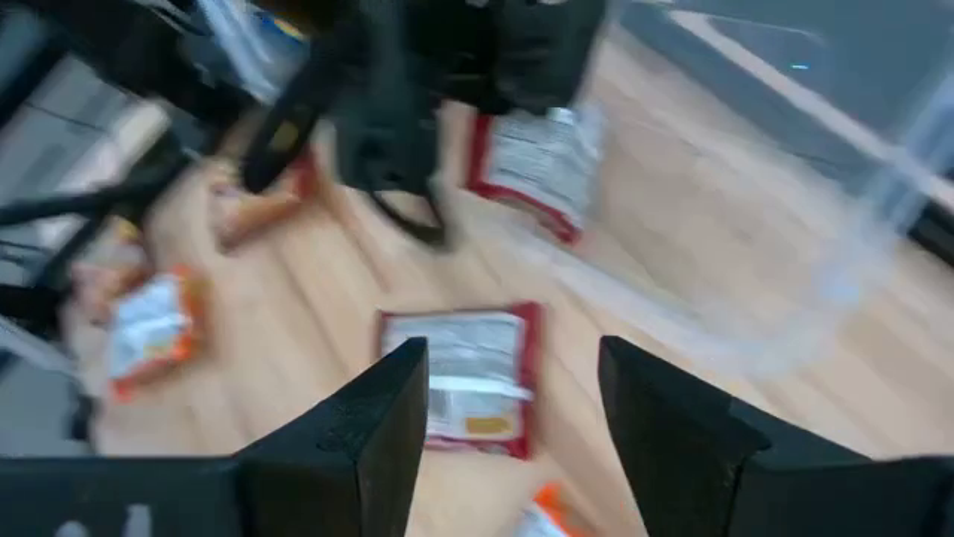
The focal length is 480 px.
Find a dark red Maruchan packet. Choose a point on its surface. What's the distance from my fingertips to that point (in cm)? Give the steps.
Where the fingertips would meet: at (521, 355), depth ~ 10.9 cm
Dark red Maruchan packet: at (485, 342), depth ~ 37.3 cm
Ahead = object depth - fingertip depth = 37.3 - 10.9 = 26.4 cm
Right of the fingertips ~ -0.2 cm
Down from the fingertips ~ 3.5 cm
Straight-line distance = sqrt(ahead**2 + right**2 + down**2) = sqrt(26.4**2 + (-0.2)**2 + 3.5**2) = 26.6 cm
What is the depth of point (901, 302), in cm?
30.4
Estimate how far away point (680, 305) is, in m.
0.355
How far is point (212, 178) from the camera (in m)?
0.546
